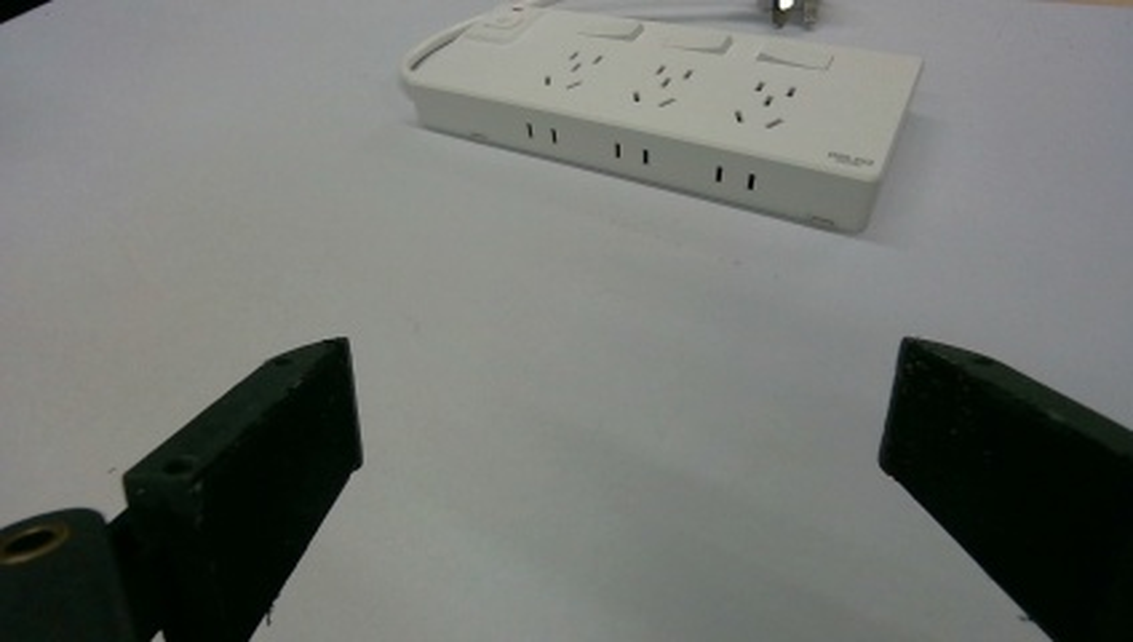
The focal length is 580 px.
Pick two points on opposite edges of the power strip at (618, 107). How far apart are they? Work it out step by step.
Real size ≈ 21.5 cm
Endpoints: (403, 77), (890, 146)
Size in pixels = √((890 - 403)² + (146 - 77)²) = 492 px
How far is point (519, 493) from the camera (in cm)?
16.6
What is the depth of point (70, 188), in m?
0.299
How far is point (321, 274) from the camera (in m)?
0.234
